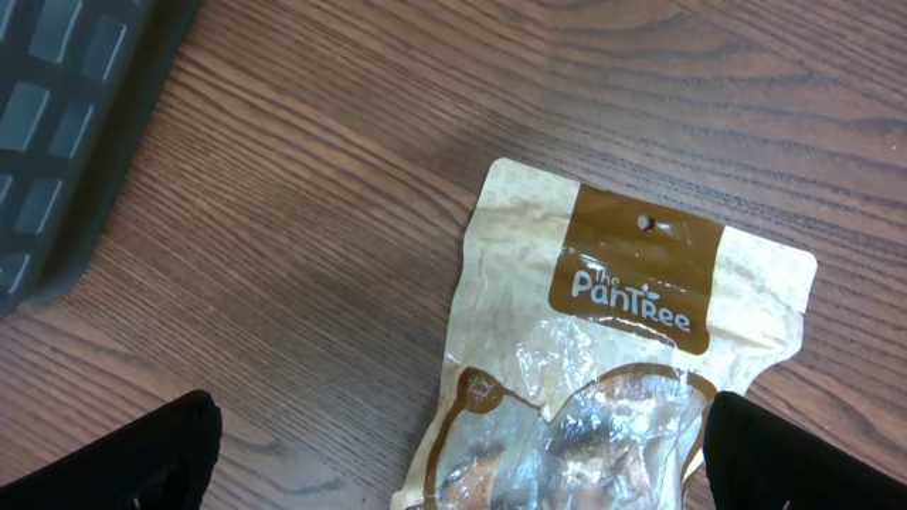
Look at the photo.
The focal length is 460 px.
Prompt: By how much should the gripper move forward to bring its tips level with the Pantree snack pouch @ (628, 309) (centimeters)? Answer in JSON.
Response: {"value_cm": 9.7}

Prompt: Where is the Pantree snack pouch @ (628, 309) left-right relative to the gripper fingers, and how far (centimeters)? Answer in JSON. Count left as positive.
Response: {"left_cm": -7.5}

